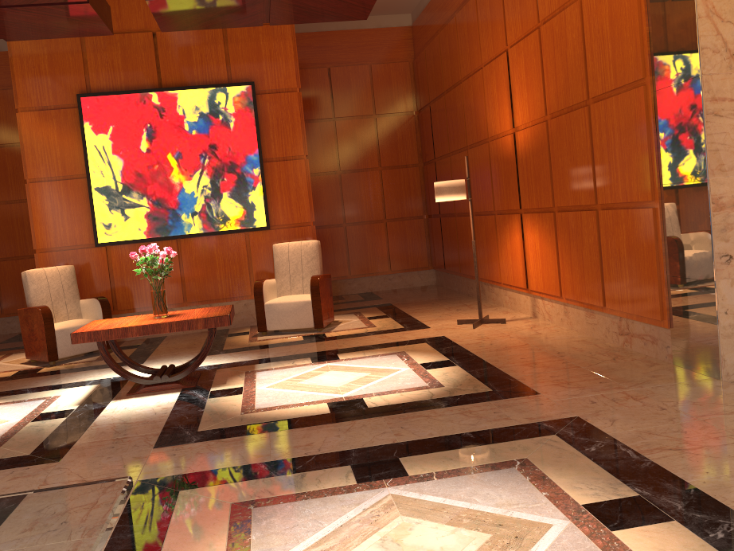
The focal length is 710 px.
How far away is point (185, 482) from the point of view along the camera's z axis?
340cm

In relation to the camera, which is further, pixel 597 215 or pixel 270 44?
pixel 270 44

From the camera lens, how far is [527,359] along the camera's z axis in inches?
207

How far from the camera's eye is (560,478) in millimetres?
3000

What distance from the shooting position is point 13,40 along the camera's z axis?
7024 millimetres

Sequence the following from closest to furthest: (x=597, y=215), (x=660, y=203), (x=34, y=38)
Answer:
1. (x=660, y=203)
2. (x=597, y=215)
3. (x=34, y=38)

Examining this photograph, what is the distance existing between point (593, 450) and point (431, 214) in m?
7.53

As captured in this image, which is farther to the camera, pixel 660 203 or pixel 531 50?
pixel 531 50

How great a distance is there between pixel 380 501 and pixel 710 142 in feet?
9.26

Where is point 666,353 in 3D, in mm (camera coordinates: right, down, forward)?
(2018, 527, 4767)

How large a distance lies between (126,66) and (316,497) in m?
6.52

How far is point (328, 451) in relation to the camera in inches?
143

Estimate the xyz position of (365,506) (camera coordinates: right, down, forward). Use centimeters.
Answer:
(0, 94, 291)

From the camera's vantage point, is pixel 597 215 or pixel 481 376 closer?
pixel 481 376

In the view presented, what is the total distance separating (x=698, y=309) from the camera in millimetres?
4339

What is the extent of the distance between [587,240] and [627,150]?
0.96 meters

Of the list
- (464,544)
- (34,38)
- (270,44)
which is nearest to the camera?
(464,544)

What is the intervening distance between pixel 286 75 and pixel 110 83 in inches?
79.5

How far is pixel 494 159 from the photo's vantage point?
756 centimetres

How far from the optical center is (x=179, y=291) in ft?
27.2

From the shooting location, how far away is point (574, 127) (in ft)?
18.4

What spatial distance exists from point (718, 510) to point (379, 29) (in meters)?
9.33

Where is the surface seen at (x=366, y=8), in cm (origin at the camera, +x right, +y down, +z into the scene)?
(0, -273, 714)
